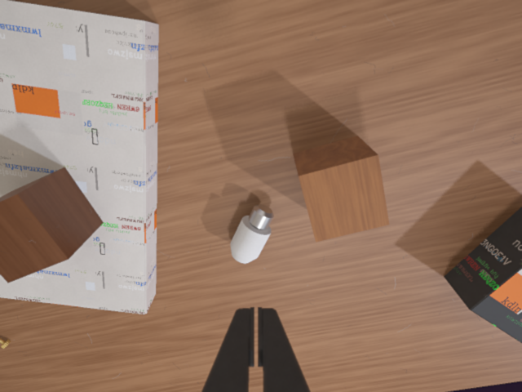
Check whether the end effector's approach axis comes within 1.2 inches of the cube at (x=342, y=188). no
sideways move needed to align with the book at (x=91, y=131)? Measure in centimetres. 9.6 centimetres left
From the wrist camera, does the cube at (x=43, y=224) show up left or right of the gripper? left
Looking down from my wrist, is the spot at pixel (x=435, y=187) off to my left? no
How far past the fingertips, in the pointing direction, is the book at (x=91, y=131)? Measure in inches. 4.3 inches
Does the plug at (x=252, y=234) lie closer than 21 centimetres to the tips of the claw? yes
